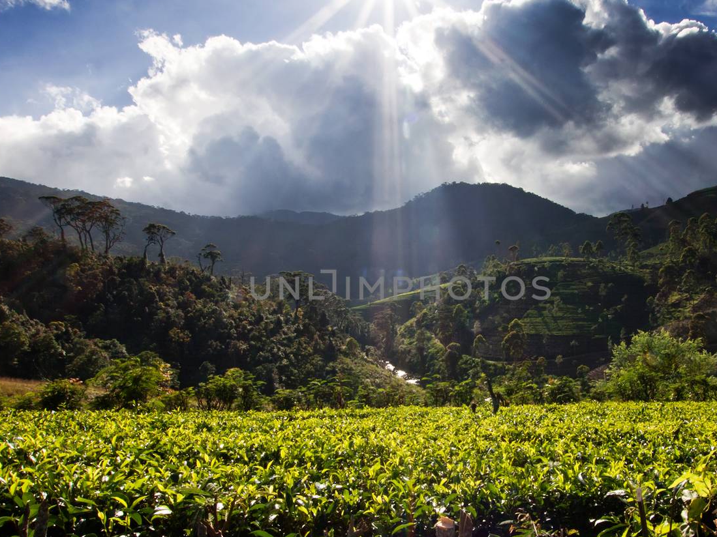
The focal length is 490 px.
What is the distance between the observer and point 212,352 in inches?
2451

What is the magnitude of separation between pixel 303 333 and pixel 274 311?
8.66 meters

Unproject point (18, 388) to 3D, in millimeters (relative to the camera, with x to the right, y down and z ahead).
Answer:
(-19985, 7207, 30742)

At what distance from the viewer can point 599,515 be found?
8.97ft

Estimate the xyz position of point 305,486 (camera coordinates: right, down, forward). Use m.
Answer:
(-0.28, 1.20, 2.69)

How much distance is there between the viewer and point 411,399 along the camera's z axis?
62.9 ft

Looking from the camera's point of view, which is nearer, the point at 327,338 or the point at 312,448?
the point at 312,448

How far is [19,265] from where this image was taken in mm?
64913

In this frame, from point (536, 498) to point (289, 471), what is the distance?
1465mm

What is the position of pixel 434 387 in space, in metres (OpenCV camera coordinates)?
(2.89, 4.50, 18.22)

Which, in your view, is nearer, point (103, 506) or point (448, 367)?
point (103, 506)

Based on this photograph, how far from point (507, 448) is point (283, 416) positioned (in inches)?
221

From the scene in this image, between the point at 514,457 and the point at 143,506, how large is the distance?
268 cm

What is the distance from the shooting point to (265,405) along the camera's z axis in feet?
55.8

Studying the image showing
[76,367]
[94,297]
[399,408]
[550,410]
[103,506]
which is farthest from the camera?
[94,297]

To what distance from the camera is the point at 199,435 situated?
518 cm

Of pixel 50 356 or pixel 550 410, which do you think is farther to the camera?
pixel 50 356

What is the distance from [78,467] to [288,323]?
240 ft

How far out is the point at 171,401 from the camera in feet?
49.1

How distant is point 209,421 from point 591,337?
77.2m

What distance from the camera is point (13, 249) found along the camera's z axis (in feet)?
217

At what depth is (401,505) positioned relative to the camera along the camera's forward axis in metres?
2.45

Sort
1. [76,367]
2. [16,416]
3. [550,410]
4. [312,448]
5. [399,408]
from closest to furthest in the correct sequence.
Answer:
[312,448] < [16,416] < [550,410] < [399,408] < [76,367]
